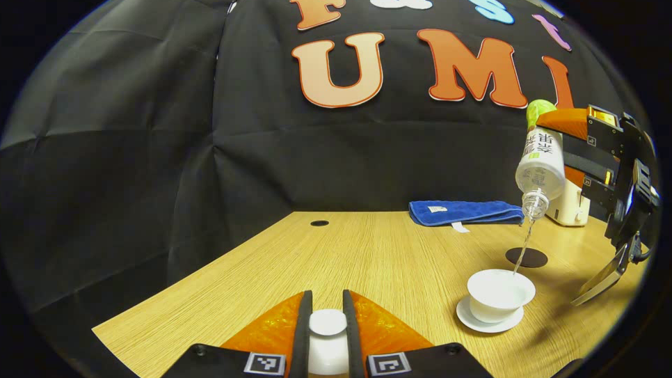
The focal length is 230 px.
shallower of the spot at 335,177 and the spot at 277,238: The spot at 277,238.
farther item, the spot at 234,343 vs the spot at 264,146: The spot at 264,146.
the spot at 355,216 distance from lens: 70.7 centimetres.
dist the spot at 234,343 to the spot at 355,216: 64.8 centimetres.
